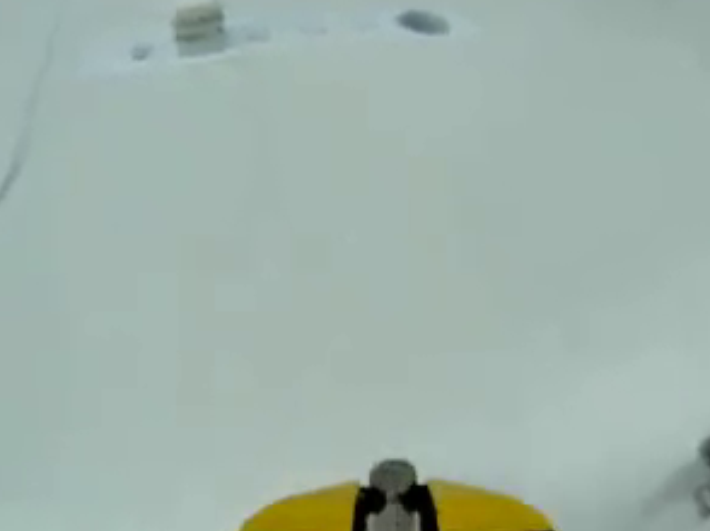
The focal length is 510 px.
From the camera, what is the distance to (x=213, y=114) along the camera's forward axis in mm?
275

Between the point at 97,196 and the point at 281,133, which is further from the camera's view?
the point at 281,133

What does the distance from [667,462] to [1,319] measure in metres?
0.286

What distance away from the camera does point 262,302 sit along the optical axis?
0.668 feet

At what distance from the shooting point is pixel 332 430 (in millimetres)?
174

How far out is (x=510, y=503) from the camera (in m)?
0.092

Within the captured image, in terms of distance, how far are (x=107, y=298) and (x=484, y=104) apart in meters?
0.241

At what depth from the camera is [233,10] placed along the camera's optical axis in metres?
0.359

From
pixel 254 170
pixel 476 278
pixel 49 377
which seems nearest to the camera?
pixel 49 377

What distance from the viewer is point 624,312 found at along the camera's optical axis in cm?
21.3

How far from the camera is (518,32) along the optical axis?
37.8 centimetres

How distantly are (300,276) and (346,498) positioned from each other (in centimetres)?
12.3

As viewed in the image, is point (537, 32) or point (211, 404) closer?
point (211, 404)

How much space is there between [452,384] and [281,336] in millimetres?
68

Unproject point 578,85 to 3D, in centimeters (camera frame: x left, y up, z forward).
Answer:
(-16.3, 13.1, 33.4)

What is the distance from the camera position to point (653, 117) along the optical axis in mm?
323

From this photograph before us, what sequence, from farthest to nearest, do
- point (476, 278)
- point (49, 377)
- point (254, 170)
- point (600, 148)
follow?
point (600, 148) → point (254, 170) → point (476, 278) → point (49, 377)

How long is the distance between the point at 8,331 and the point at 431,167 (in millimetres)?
219

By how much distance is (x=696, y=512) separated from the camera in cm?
15.5

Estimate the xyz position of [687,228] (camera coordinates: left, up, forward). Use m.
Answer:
(-0.192, 0.020, 0.253)

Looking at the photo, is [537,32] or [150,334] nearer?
[150,334]

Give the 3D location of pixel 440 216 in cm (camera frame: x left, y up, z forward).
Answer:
(-4.1, 2.3, 24.0)

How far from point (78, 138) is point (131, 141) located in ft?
0.117
